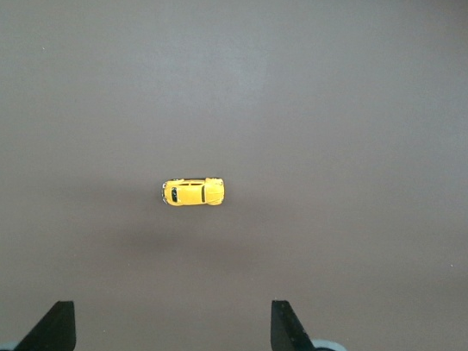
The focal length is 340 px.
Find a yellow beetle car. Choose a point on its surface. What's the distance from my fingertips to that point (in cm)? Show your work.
Where the fingertips would meet: at (173, 307), depth ≈ 16.4 cm
Yellow beetle car: at (193, 191), depth ≈ 57.2 cm
Ahead = object depth - fingertip depth = 57.2 - 16.4 = 40.8 cm
Right of the fingertips ≈ 0.8 cm
Down from the fingertips ≈ -4.6 cm
Distance = √(ahead² + right² + down²) = √(40.8² + 0.8² + (-4.6)²) = 41.1 cm
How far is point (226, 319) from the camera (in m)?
0.650
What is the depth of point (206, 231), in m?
0.619
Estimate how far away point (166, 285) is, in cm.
63.8
